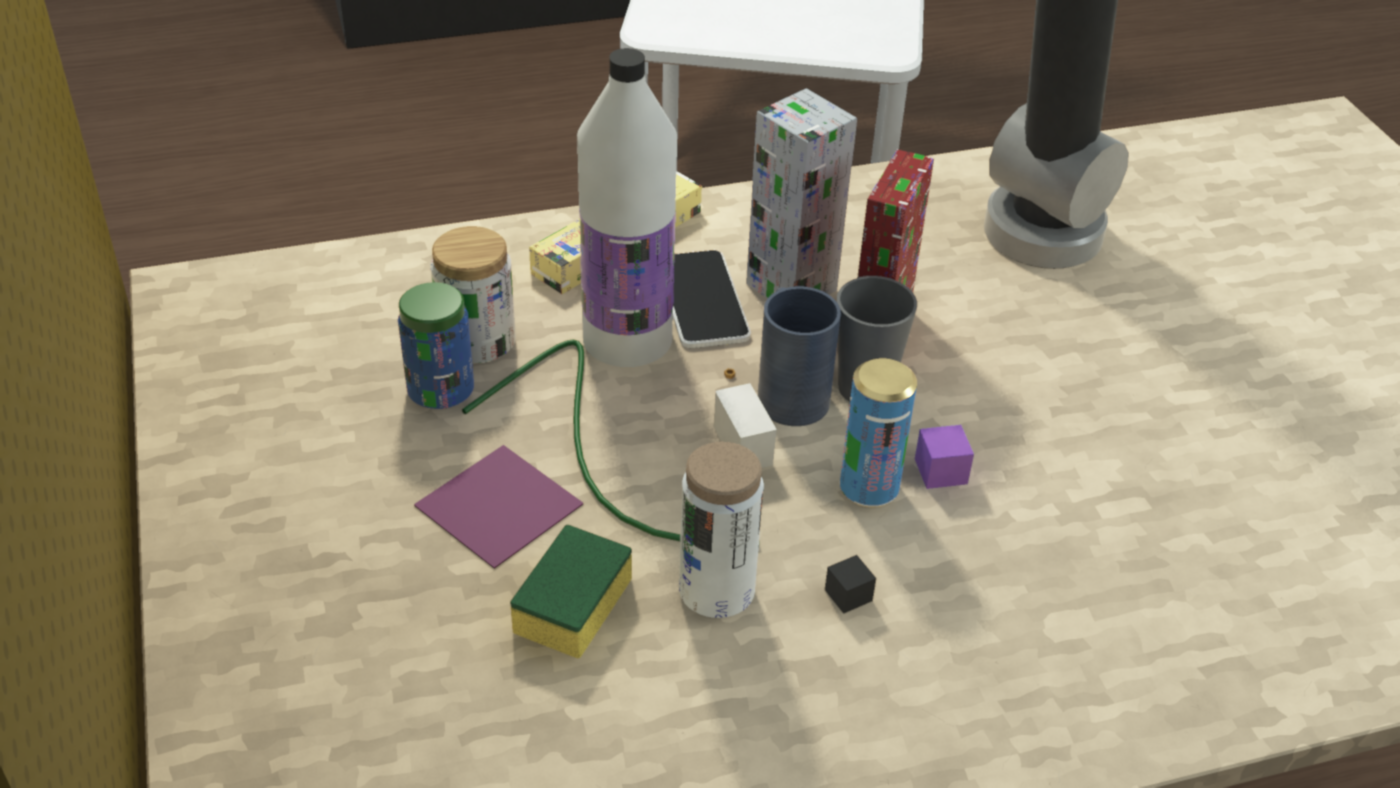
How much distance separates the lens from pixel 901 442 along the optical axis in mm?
1309

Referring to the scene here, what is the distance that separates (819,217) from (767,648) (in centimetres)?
45.4

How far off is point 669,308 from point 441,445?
0.252m

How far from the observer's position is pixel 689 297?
5.101 ft

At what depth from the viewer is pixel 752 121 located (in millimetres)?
2935

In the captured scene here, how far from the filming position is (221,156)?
2795 mm

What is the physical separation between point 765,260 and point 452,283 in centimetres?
32.0

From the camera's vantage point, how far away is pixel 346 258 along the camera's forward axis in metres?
1.598

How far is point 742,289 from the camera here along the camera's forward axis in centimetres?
158.0

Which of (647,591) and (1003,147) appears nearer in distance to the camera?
(647,591)

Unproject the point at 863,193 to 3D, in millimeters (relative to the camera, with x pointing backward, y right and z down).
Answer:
(-1713, 181, -222)

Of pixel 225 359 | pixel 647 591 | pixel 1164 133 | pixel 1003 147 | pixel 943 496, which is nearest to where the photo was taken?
pixel 647 591

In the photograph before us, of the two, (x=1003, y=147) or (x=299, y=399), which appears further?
(x=1003, y=147)

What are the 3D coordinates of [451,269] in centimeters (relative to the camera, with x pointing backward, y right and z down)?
(-140.6, -22.6, -11.3)

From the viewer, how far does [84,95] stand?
9.616 feet

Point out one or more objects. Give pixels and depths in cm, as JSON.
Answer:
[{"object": "sponge", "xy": [571, 591], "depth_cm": 122.6}, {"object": "block", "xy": [745, 422], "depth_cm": 136.9}]

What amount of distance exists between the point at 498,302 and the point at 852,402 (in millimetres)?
358

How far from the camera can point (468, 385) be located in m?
1.431
